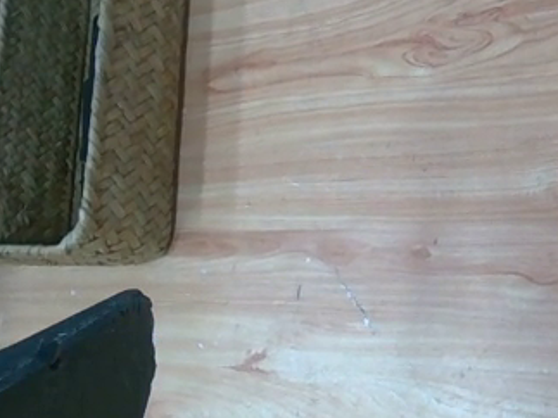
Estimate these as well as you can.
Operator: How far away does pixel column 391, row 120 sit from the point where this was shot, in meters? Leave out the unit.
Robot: 0.365
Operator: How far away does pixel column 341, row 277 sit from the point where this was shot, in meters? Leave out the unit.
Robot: 0.370
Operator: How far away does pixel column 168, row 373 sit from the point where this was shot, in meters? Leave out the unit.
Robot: 0.428
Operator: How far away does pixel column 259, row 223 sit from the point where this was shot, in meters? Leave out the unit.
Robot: 0.404
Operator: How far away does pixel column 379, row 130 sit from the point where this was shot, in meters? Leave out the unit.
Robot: 0.368
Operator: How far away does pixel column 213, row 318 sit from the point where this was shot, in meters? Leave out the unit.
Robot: 0.415
